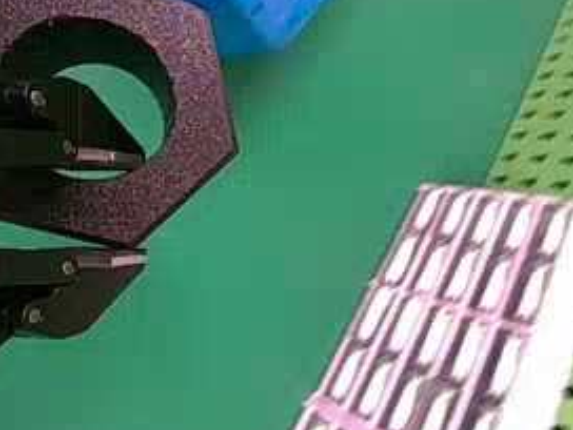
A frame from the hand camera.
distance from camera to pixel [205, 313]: 46 cm.
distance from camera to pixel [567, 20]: 86 cm.
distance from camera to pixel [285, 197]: 50 cm.
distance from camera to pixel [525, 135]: 76 cm.
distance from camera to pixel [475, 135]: 72 cm.
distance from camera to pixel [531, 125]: 77 cm.
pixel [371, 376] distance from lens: 52 cm.
